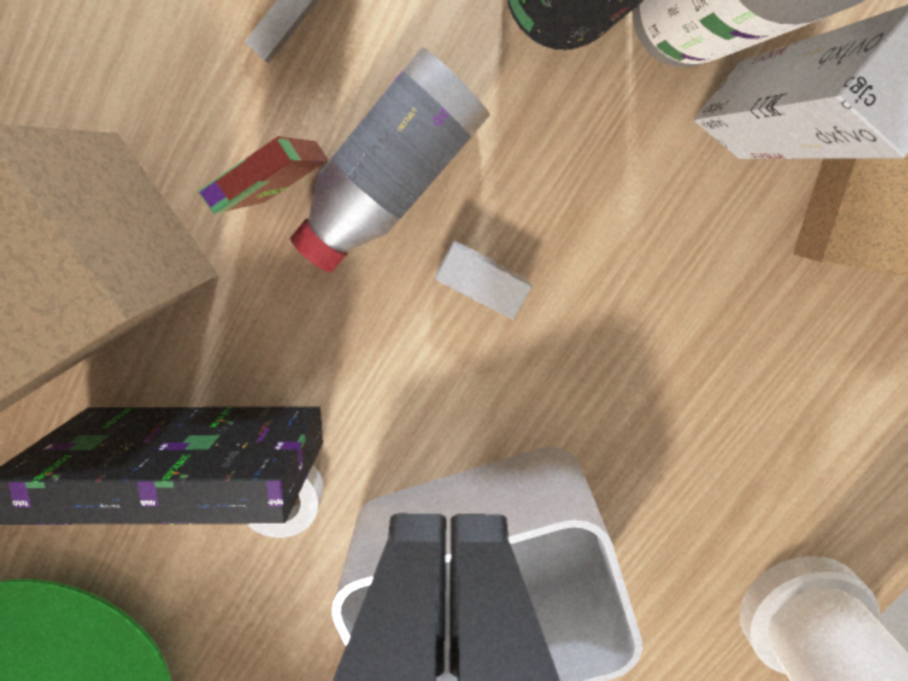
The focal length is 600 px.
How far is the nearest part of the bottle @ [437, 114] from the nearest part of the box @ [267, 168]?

0.004m.

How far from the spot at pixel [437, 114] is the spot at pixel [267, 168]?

0.087m.

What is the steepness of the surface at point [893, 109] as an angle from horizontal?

0 deg.

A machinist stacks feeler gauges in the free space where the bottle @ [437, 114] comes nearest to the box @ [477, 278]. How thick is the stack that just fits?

0.032m.

